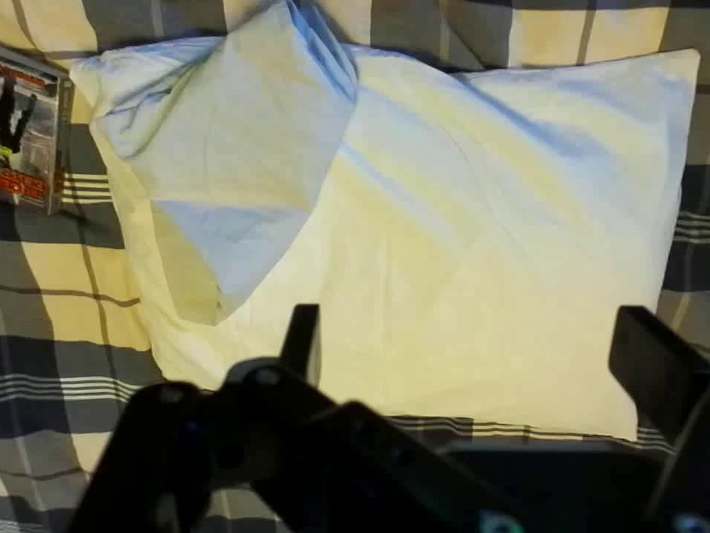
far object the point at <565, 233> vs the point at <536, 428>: The point at <536, 428>
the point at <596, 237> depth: 0.546 m
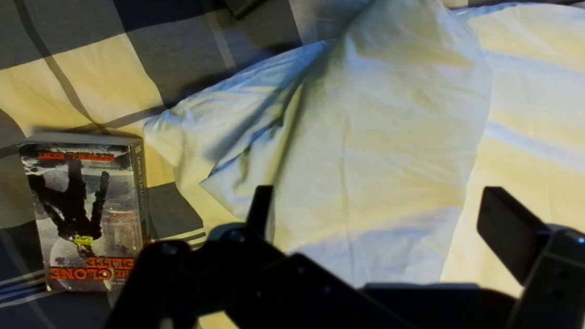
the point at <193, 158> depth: 0.344 m
